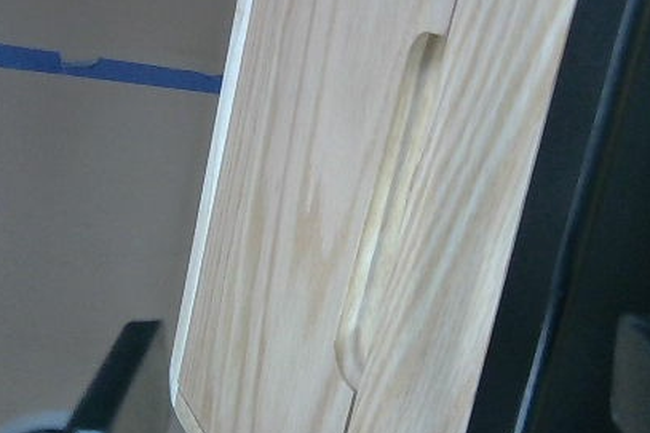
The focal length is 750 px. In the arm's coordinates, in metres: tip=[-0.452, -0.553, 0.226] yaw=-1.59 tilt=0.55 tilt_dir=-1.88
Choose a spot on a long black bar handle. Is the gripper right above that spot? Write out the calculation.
Long black bar handle: pixel (580, 256)
Going straight down, the gripper lands at: (120, 98)
Error right in the image ≈ 0.020 m
Error up in the image ≈ 0.028 m, ignoring height (the point only appears below the landing spot because of the viewpoint)
Image right, in the arm's axes = (cos(yaw), sin(yaw)) = (cos(-1.59), sin(-1.59)) = (-0.019, -1.000)
Image up, in the arm's axes = (-sin(yaw), cos(yaw)) = (1.000, -0.019)
Move = error right × image right + error up × image up = 0.020 × (-0.019, -1.000) + 0.028 × (1.000, -0.019) = (0.028, -0.021) m
Goal = tip + move = (-0.452, -0.553) + (0.028, -0.021) = (-0.424, -0.574) m
Length of the move = √(0.028² + (-0.021)²) = 0.035 m
Lined up (within 0.02 m)? 0.035 ≥ 0.02, so no
